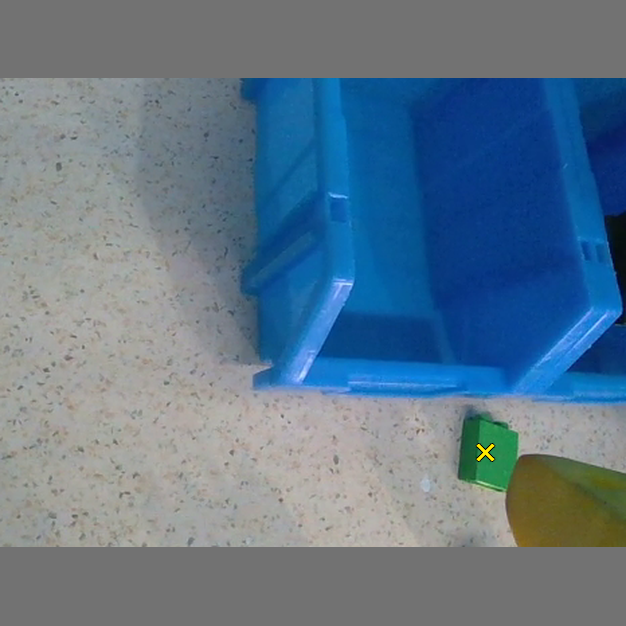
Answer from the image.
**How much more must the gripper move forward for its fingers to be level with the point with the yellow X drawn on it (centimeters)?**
About 18 centimetres.

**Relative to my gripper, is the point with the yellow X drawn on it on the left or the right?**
Right.

